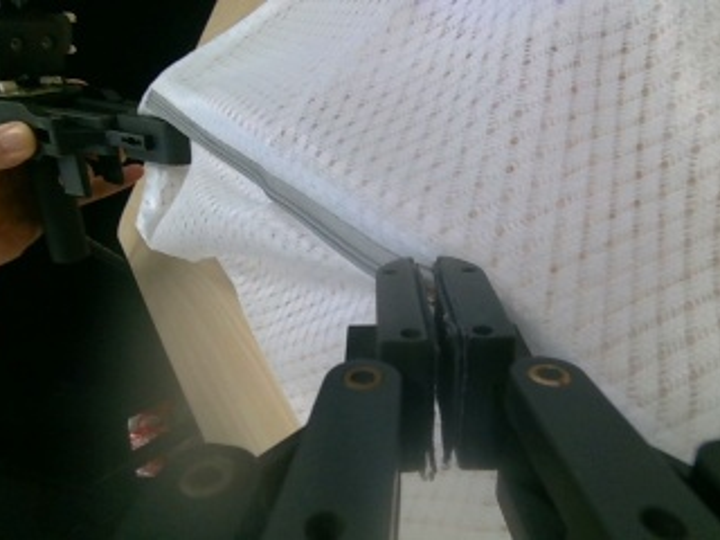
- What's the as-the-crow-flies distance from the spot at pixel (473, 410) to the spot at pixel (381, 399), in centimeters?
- Roughly 2 cm in a straight line.
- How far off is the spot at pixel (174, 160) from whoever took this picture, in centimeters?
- 20 cm from the camera.
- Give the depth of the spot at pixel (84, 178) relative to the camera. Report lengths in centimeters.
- It's about 21 cm away.
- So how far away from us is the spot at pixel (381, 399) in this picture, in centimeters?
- I'd say 6 cm.
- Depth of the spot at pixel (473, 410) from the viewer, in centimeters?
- Maybe 8 cm.
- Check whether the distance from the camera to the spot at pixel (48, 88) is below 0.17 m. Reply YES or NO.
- NO
